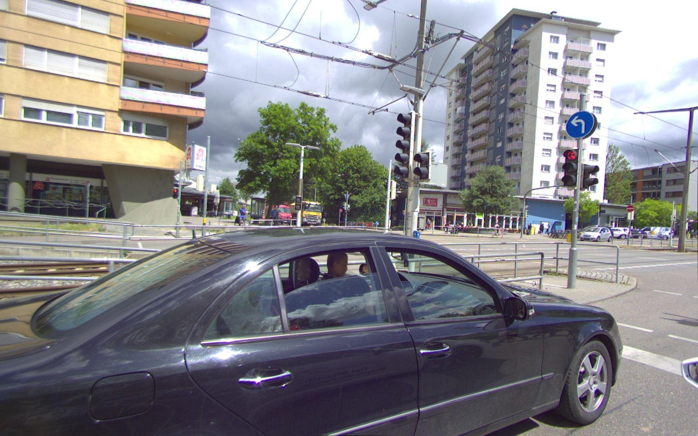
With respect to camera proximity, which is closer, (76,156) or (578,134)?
(578,134)

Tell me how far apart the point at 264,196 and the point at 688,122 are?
104 ft

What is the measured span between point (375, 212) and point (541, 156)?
31664mm

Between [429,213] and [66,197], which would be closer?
[66,197]

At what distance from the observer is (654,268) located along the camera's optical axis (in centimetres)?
1241

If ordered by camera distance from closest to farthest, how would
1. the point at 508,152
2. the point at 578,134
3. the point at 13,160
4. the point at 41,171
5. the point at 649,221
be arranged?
the point at 578,134 < the point at 13,160 < the point at 41,171 < the point at 649,221 < the point at 508,152

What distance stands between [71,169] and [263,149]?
12.9 meters

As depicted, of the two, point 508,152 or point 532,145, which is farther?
point 508,152

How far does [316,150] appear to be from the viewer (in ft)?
101

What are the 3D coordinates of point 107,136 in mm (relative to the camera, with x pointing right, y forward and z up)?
(-14657, 21471, 4888)

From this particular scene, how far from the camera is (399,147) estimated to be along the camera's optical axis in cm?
757

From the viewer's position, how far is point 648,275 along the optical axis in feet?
33.4

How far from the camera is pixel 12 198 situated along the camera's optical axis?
20.3m

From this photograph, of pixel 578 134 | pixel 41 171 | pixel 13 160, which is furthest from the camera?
pixel 41 171

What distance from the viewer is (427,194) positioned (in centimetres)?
5910

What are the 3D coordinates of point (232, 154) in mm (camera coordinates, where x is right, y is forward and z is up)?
(-10004, 30002, 5311)

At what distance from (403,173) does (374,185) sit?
5306 centimetres

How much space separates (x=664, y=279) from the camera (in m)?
9.58

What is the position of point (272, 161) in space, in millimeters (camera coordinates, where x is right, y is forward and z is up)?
(-6712, 30349, 4830)

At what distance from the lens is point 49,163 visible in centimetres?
2348

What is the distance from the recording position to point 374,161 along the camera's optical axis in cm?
6516

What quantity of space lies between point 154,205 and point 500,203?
40630 mm

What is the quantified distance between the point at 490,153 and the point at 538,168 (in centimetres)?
1232
